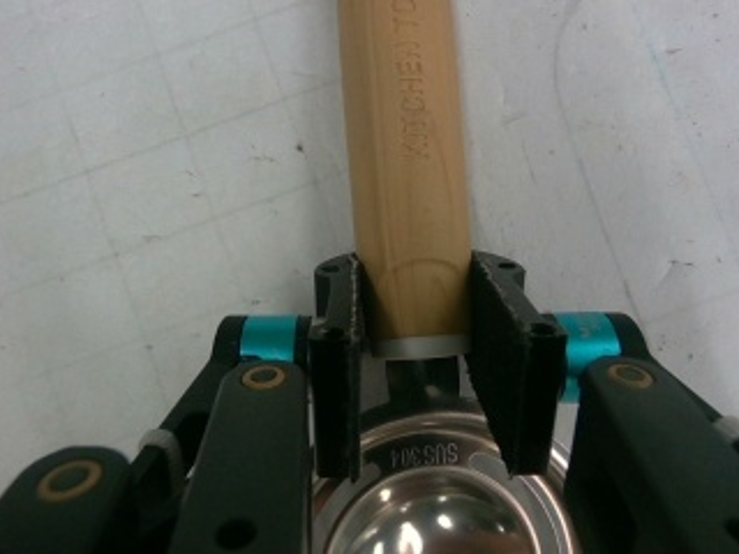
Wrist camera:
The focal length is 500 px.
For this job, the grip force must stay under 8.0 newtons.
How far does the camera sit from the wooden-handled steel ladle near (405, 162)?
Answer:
8 centimetres.
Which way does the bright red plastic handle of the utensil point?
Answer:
It's light wood, not red plastic; it points up.
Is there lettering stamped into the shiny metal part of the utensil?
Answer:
Yes, the metal is stamped with SUS304.
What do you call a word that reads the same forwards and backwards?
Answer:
A palindrome
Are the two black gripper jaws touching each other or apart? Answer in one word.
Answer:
Apart
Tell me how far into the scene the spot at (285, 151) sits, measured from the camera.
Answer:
11 centimetres.
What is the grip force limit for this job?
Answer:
8.0 newtons
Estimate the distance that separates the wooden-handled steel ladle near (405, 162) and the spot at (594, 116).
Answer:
6 centimetres.
